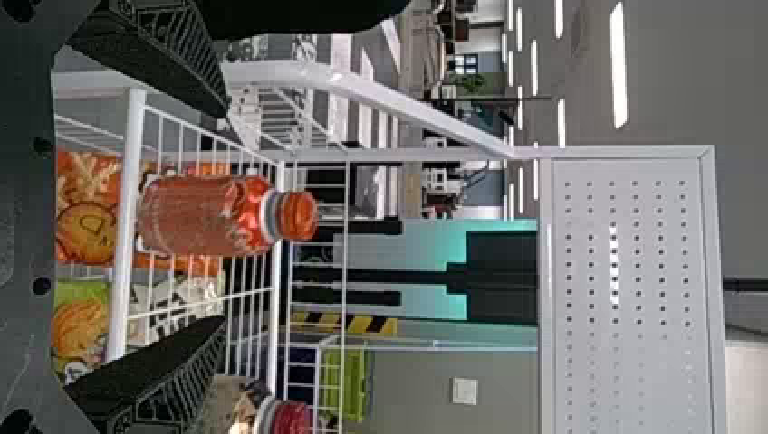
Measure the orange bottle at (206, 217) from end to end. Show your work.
Real span ≈ 13.2 cm
Opposite edges: (138, 217), (316, 217)
Span in the image = 316 - 138 = 178 px
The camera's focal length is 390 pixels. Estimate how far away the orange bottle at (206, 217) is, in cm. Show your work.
Distance = focal length * real span / span in the image = 390 * 13.2 / 178 = 28.9 cm
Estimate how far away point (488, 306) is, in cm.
138.7
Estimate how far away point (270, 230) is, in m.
0.291
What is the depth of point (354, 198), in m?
1.759
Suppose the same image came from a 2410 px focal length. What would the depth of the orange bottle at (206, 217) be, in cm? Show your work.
Distance = focal length * real span / span in the image = 2410 * 13.2 / 178 = 178.7 cm
